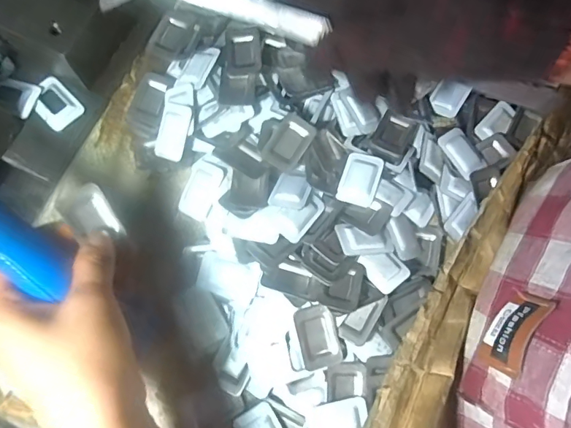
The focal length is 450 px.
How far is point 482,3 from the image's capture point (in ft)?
0.738

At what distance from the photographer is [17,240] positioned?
23.5 cm

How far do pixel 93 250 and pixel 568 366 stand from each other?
0.794 feet

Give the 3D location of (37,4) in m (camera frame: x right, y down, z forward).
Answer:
(-0.164, -0.139, 0.297)

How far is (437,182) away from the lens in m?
0.336

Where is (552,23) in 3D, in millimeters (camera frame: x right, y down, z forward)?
(141, -101, 238)

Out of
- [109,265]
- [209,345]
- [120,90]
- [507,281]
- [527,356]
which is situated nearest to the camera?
[527,356]

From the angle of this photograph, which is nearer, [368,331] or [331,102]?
[368,331]

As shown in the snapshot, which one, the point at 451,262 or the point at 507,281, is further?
the point at 451,262

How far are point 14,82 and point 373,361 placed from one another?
319mm

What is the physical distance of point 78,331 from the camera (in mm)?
210

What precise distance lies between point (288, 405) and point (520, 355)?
5.72 inches

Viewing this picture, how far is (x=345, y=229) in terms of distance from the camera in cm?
31.3

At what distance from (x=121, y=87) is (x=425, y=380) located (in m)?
0.293

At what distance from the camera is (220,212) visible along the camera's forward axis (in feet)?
1.030

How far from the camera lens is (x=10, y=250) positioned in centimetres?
23.0

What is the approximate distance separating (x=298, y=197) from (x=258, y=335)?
0.096m

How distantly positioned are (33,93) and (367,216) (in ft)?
0.828

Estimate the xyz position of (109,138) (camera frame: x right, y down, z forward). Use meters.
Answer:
(-0.129, -0.055, 0.330)

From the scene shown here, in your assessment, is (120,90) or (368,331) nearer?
(368,331)

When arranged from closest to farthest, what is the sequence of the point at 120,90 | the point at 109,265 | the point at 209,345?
the point at 109,265
the point at 209,345
the point at 120,90

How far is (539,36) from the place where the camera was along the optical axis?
0.240 meters

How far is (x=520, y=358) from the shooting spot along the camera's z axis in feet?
0.725
